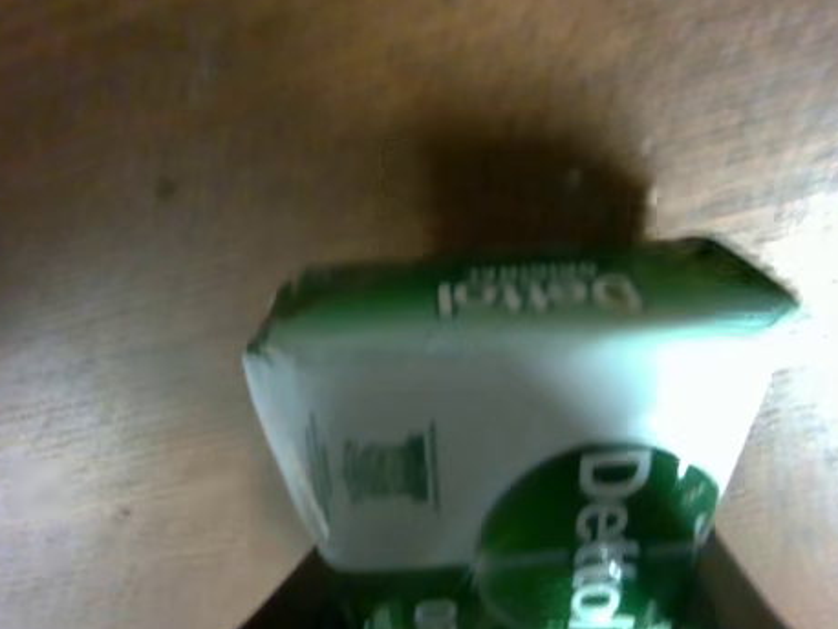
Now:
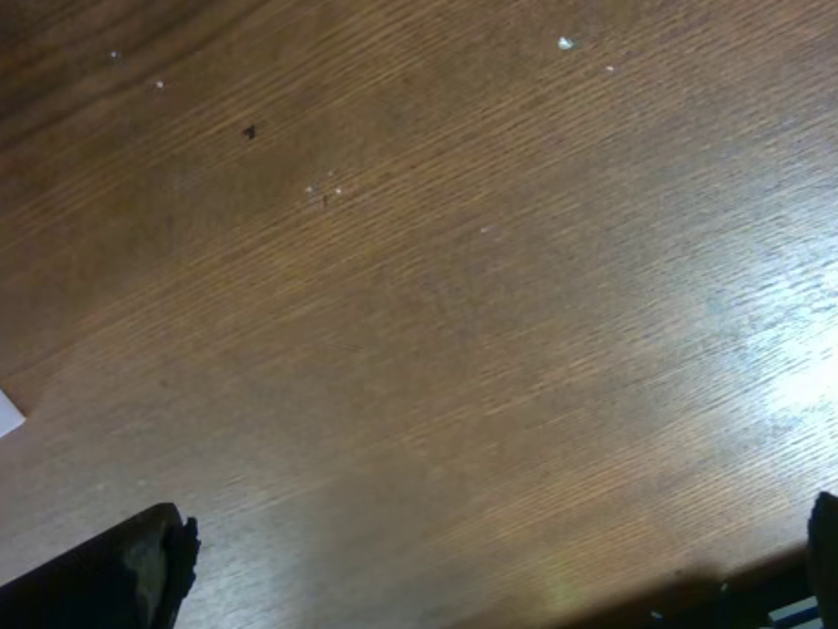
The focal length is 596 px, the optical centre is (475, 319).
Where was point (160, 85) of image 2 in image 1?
out of view
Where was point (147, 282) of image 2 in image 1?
[91, 322]
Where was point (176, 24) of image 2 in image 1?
out of view
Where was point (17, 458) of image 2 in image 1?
out of view
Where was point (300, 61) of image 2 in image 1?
out of view
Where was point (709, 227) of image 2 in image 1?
out of view
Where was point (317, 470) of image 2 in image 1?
out of view
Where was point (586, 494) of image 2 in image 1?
out of view
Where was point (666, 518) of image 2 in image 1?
out of view
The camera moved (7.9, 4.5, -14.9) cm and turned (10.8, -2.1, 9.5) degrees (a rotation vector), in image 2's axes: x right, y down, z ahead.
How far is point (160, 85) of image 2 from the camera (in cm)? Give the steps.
Same point in image 1: out of view, so can't triangulate
Estimated depth: about 22.2 cm
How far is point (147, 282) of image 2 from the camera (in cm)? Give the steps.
Same point in image 1: (91, 322)
Lens distortion: small
Corrected for the turn = (91, 322) rotated by (-10.8, 2.1, -9.5) degrees = (126, 497)
Disparity in y = 497 - 282 = 215 px
Pixels from centre = 497 - 319 = 178 px
Depth = (focal length * move down - pixels from centre * move ahead) / disparity = (596 * 4.5 - 178 * (-14.9)) / 215 = (2682 - (-2652.2)) / 215 = 5334.2 / 215 = 24.8 cm
